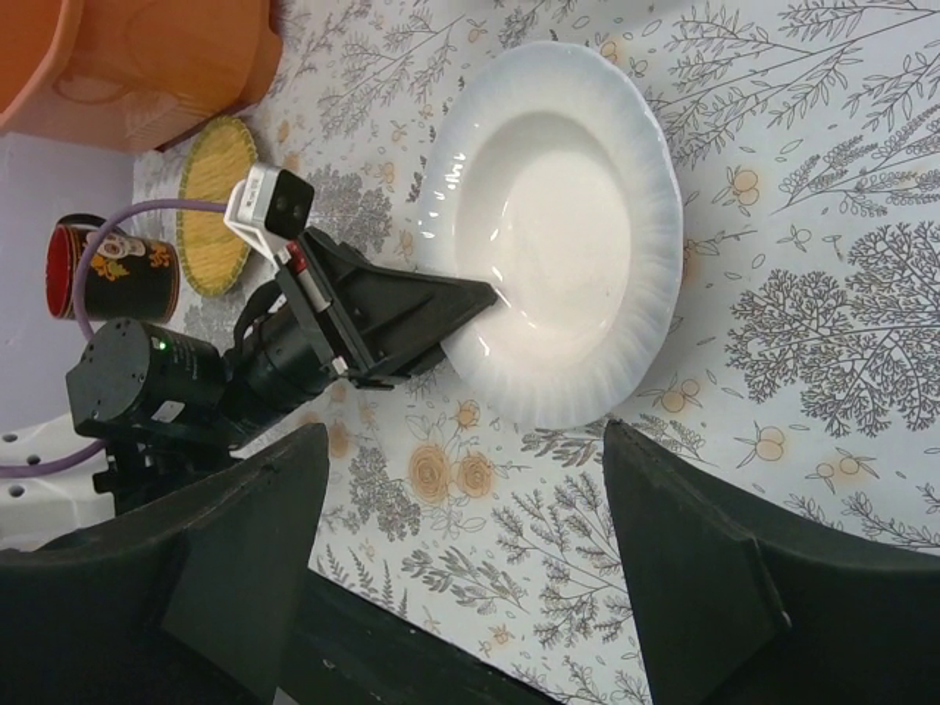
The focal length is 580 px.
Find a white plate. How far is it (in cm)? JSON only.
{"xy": [550, 191], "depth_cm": 30.5}
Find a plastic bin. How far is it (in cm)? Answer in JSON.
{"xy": [115, 74], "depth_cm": 47.4}
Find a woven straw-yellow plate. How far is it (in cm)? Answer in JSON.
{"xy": [213, 256], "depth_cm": 59.0}
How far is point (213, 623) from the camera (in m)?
0.084
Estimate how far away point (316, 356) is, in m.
0.343
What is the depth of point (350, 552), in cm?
45.0
